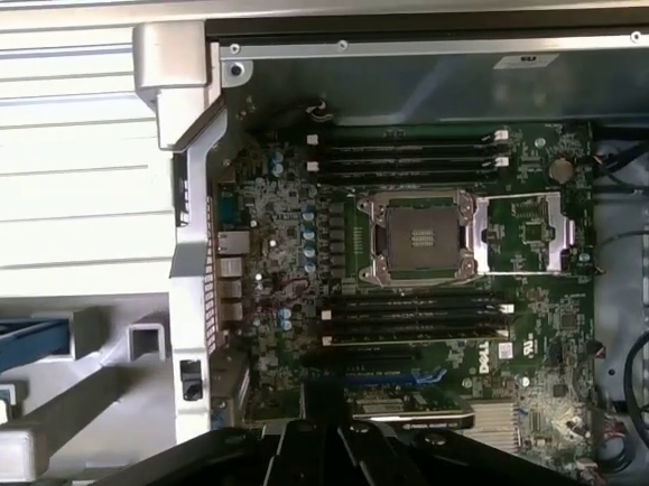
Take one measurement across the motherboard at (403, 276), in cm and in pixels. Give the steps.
Actual size ≈ 22.8 cm
Edge pixels: (402, 127), (405, 429)
Size in the image = sqrt((405 - 402)^2 + (429 - 127)^2) = 302 px
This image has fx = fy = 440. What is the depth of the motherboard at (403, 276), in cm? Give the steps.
Depth = focal length * actual size / size in the image = 440 * 22.8 / 302 = 33.2 cm
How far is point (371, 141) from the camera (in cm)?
35.1
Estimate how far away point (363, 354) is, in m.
0.36
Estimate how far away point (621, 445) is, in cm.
36.9
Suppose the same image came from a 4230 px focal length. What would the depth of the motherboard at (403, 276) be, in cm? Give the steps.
Depth = focal length * actual size / size in the image = 4230 * 22.8 / 302 = 319.4 cm
